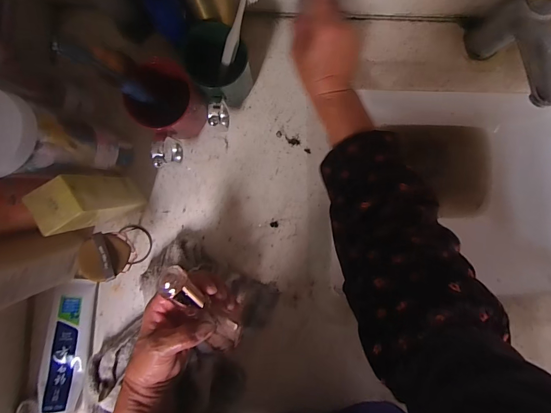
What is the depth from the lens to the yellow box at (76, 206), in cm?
37.0
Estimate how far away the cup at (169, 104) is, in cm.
40.7
